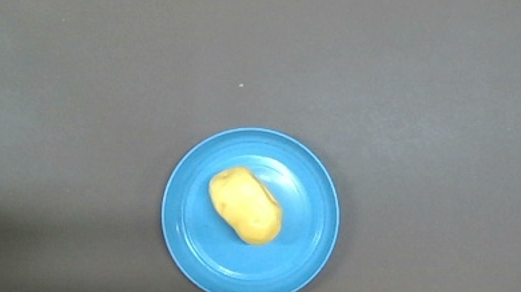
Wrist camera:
Question: If you rescaled a life-size picture of the potato to the real size of the plate at column 237, row 271, would it get bigger?
Answer: yes

Question: If the left arm grips the plate at column 237, row 271 across its width and the right arm grips the potato the same way, which arm's gripper is open wider, right arm or left arm?
Answer: left arm

